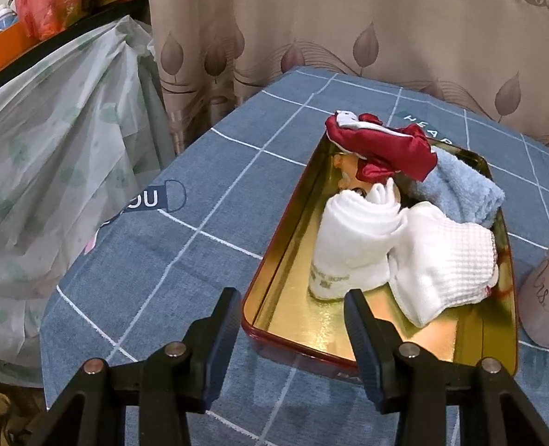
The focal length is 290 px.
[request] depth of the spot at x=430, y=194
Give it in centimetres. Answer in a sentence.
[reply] From the lens, the spot at x=430, y=194 is about 22.5 centimetres away.
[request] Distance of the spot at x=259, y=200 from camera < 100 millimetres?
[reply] Nope.
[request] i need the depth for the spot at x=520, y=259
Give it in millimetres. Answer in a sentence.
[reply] In camera coordinates, the spot at x=520, y=259 has a depth of 208 millimetres.
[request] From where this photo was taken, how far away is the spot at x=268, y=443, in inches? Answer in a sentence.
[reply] Seen from the camera, the spot at x=268, y=443 lies at a depth of 5.5 inches.
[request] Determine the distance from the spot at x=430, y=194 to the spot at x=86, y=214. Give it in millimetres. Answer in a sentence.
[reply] distance from the spot at x=430, y=194 to the spot at x=86, y=214 is roughly 662 millimetres
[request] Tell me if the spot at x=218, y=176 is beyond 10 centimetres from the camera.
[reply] Yep.
